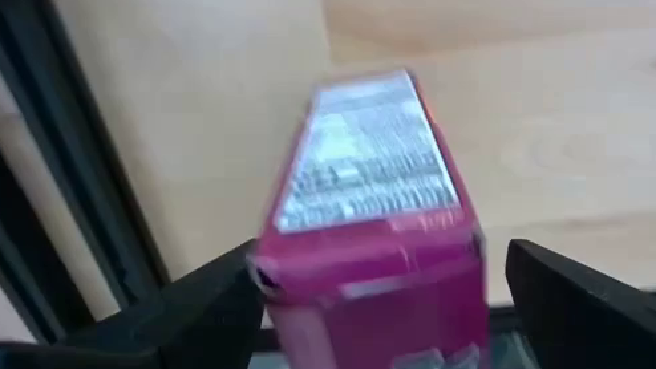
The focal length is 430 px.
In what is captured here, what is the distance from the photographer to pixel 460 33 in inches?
7.07

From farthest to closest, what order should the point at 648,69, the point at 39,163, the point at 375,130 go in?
the point at 39,163
the point at 648,69
the point at 375,130

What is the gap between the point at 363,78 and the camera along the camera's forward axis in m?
0.189

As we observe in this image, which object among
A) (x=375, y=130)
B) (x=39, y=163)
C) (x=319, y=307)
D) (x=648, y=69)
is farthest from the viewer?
(x=39, y=163)

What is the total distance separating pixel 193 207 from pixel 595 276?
19.3 centimetres

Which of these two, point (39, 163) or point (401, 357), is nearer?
point (401, 357)

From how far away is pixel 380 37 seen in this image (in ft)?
0.600

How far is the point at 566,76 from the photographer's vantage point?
18.5 cm

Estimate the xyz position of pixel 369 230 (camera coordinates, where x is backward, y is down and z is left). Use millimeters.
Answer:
(-83, 9, -8)

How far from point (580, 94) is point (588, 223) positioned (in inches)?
2.93

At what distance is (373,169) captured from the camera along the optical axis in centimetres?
10.5

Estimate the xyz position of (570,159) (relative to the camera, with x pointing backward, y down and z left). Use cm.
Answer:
(-20.4, -1.2, -12.0)

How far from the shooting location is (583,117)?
0.193 meters

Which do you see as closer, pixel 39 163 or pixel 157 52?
pixel 157 52

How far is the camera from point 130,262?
0.728 feet

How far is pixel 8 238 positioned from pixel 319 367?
203 millimetres

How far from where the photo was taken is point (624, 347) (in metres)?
0.064

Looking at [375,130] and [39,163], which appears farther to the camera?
[39,163]

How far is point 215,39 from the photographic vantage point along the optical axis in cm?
18.7

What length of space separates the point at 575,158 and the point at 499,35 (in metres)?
0.075

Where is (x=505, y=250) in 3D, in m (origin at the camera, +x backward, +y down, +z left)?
(-0.232, 0.036, -0.098)

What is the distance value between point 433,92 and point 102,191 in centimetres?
16.0

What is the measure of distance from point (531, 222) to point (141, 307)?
0.676 ft
